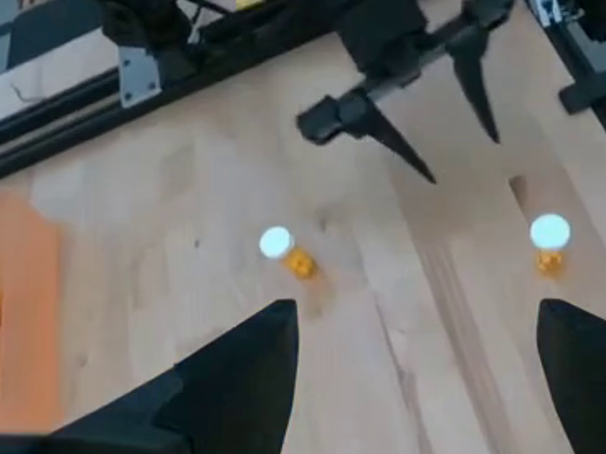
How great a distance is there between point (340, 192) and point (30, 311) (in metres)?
0.311

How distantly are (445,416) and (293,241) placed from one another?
0.177 meters

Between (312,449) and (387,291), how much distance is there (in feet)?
0.450

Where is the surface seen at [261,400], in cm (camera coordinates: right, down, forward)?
(-0.6, 2.7, 8.4)

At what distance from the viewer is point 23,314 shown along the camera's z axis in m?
0.523

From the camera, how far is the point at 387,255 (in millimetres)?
455

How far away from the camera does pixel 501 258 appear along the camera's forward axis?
415 mm

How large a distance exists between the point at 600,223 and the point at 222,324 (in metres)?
0.332

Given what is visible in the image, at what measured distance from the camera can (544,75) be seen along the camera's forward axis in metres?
0.468

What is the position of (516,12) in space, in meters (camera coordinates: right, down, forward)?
(0.212, -0.214, 0.509)

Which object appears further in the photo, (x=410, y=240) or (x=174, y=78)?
(x=174, y=78)

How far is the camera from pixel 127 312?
1.758 ft

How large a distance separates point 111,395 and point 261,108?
0.316 m

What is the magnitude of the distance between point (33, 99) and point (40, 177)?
0.414 feet

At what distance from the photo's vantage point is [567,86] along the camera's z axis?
45.1cm

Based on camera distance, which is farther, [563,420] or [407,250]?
[407,250]

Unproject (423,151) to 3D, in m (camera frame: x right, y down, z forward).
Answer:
(0.112, -0.070, 0.484)

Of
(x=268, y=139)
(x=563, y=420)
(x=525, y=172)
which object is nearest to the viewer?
(x=563, y=420)

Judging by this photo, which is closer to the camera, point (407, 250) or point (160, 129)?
point (407, 250)

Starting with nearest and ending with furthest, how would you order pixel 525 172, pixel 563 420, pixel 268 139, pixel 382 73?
pixel 563 420 < pixel 382 73 < pixel 525 172 < pixel 268 139

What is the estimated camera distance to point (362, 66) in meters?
0.375

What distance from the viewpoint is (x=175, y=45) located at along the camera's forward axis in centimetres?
58.8

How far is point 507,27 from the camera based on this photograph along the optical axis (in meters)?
0.505
